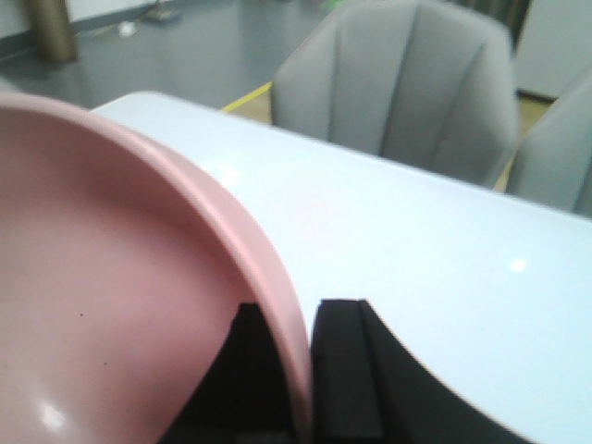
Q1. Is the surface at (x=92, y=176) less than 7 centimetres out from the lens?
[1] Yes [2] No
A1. [2]

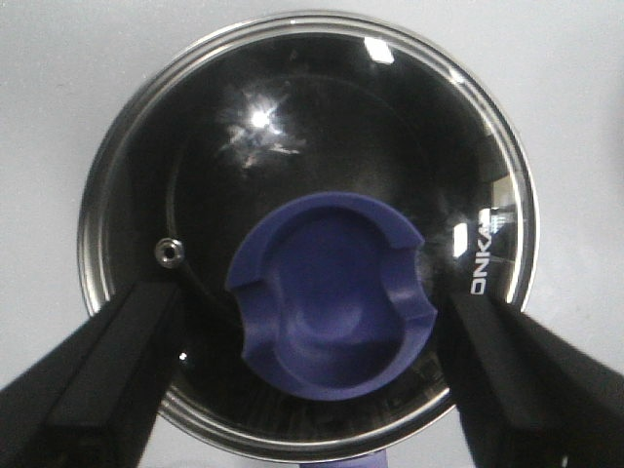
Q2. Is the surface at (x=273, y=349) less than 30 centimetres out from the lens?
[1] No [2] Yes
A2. [2]

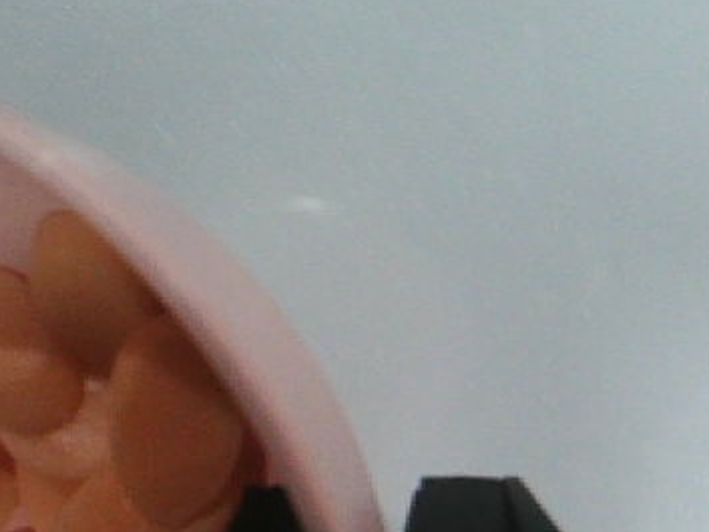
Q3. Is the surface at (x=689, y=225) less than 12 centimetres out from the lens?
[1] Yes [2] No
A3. [2]

